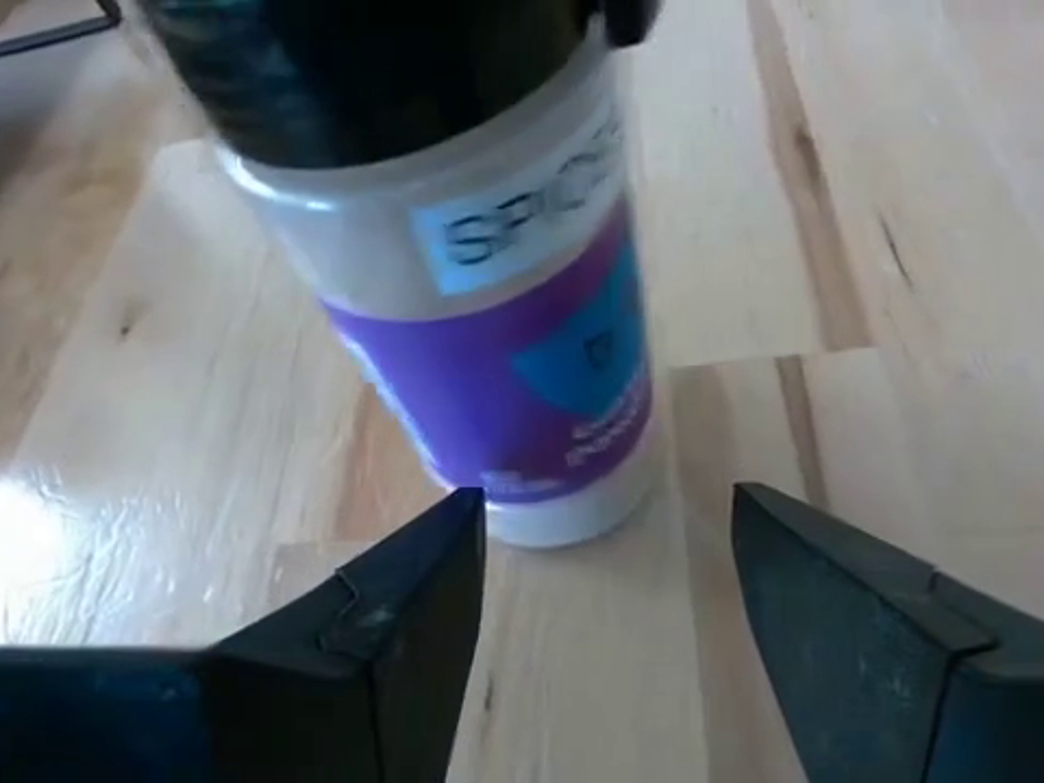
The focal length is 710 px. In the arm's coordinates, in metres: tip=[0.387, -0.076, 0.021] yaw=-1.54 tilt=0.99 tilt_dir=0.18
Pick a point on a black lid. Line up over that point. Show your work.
Black lid: at (338, 83)
Going straight down, the gripper lands at: (625, 586)
Offset right in the image: about -0.013 m
Offset up in the image: about 0.011 m
Image right, in the arm's axes = (cos(yaw), sin(yaw)) = (cos(-1.54), sin(-1.54)) = (0.031, -1.000)
Image up, in the arm's axes = (-sin(yaw), cos(yaw)) = (1.000, 0.031)
Move = offset right * image right + offset up * image up = -0.013 * (0.031, -1.000) + 0.011 * (1.000, 0.031) = (0.011, 0.013) m
Goal = tip + move = (0.387, -0.076) + (0.011, 0.013) = (0.398, -0.063) m
Distance to move = sqrt(0.011^2 + 0.013^2) = 0.017 m
Already lined up (within 0.02 m)? 0.017 < 0.02, so yes
